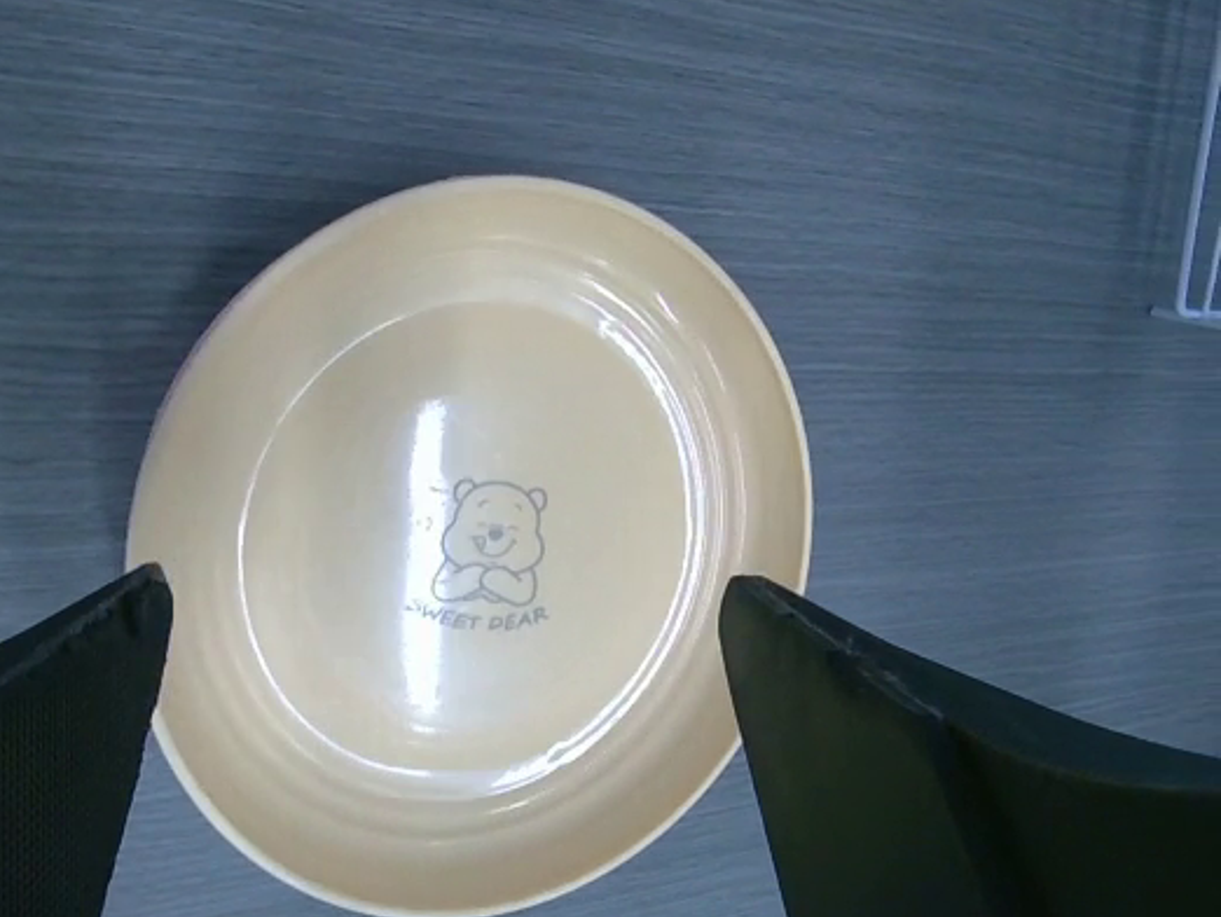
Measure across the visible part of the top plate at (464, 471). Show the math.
Physical span: about 19.6 cm
Opposite edges: (413, 189), (535, 902)
Span in the image = sqrt((535 - 413)^2 + (902 - 189)^2) = 723 px
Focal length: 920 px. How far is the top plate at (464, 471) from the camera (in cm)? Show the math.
Depth = focal length * physical span / span in the image = 920 * 19.6 / 723 = 24.9 cm
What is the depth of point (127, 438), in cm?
25.2
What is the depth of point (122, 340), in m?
0.25
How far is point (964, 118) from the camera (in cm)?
33.9
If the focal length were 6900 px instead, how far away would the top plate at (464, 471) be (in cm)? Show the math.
Depth = focal length * physical span / span in the image = 6900 * 19.6 / 723 = 187.1 cm
